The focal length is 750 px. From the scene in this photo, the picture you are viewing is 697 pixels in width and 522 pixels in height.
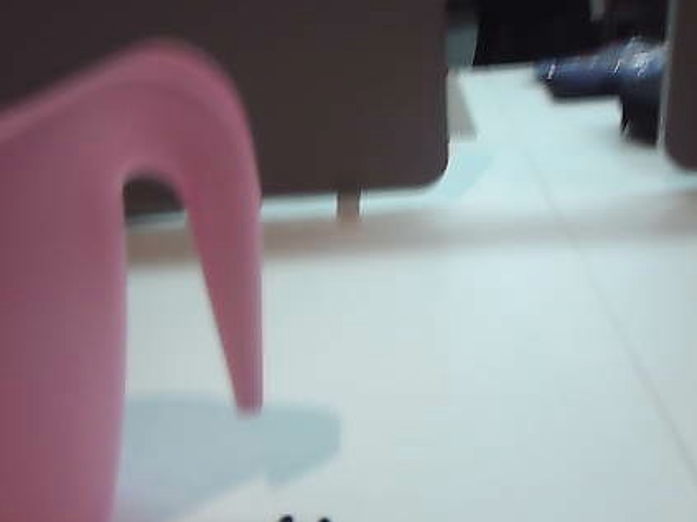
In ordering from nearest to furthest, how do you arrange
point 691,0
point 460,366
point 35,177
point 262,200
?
point 35,177, point 460,366, point 691,0, point 262,200

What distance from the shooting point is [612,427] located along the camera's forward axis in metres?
0.406

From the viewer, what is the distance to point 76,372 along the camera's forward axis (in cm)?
29.9

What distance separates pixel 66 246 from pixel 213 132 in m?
0.064

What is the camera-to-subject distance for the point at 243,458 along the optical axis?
415 mm

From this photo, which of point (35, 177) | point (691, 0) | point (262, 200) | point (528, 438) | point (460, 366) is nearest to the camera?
point (35, 177)

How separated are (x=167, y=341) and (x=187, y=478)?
158mm

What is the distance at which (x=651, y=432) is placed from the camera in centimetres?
39.8

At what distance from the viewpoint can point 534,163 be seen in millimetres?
855

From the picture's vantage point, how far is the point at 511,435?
40.8 cm

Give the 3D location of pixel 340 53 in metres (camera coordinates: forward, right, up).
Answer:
(0.677, -0.007, 0.187)

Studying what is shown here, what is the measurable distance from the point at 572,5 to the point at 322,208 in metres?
2.331

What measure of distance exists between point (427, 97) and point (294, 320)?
0.854 ft

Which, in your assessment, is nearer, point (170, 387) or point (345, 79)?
point (170, 387)

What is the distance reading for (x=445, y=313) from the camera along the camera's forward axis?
54.3 cm

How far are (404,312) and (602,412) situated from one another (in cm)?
17.5

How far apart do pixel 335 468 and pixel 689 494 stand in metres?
0.176

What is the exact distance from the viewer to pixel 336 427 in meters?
0.432

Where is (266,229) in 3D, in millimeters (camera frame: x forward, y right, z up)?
(737, -81, 31)

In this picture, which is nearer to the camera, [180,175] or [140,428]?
[180,175]

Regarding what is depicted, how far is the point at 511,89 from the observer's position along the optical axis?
1220mm

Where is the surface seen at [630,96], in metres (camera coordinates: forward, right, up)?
(0.888, 0.338, 0.198)

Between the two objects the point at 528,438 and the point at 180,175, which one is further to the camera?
the point at 528,438
